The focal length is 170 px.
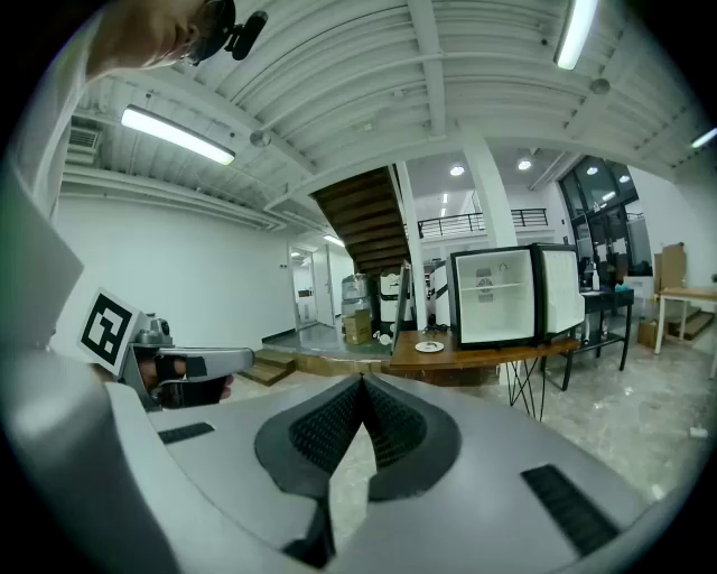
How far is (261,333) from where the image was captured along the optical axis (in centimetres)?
351.8

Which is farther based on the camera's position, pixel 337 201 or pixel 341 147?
pixel 337 201

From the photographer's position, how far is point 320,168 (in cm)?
239.9

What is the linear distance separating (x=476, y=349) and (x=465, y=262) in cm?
52.6

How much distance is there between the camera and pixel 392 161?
7.126ft

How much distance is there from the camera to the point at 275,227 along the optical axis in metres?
3.652

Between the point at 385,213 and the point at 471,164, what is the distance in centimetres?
188.7

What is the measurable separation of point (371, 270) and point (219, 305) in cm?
368.3

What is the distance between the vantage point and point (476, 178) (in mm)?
1667

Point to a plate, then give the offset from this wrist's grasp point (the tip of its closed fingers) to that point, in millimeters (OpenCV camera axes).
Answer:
(428, 348), offset (441, 287, 887)

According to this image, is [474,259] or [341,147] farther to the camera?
[341,147]

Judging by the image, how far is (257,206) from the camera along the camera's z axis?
3176 millimetres

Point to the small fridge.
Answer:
(497, 295)

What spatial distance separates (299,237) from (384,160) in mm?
3391

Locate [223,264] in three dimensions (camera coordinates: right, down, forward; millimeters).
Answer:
(-2724, -603, 2831)

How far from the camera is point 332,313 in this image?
466.7 cm

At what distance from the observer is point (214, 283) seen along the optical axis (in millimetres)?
2661

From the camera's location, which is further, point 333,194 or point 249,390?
point 333,194

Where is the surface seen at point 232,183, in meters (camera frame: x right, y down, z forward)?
(-2.274, -1.987, 2.284)
